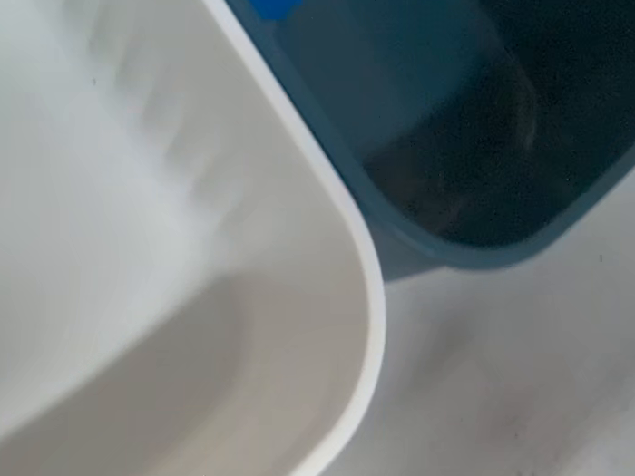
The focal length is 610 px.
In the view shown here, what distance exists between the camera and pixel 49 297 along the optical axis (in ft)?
0.619

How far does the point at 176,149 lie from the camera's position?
0.213 metres

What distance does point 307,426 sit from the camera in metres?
0.162

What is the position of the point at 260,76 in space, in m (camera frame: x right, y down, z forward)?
(-0.017, -0.040, 0.173)

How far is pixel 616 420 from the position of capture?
28.7 cm

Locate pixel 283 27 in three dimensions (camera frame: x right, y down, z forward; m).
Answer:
(-0.017, -0.077, 0.261)

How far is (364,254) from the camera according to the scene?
0.171m

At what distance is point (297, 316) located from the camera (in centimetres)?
19.5

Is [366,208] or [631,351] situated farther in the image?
[631,351]

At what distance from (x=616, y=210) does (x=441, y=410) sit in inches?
5.40

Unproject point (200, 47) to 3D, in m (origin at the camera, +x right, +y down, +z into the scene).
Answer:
(-0.035, -0.050, 0.181)

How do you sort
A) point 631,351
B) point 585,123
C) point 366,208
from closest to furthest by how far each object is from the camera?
point 366,208
point 585,123
point 631,351

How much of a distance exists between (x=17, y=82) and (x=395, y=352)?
16.7cm

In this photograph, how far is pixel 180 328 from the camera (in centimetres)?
20.6

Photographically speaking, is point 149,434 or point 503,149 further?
point 503,149

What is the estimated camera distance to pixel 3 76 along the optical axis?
0.203 m

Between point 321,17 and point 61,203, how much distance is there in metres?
0.133

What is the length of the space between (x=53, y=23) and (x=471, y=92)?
17.7 centimetres

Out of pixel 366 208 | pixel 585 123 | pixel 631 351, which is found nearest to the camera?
pixel 366 208

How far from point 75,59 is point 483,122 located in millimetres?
174

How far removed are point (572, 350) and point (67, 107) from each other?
0.752ft

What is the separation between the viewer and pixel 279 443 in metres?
0.162

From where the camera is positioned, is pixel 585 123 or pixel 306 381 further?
pixel 585 123
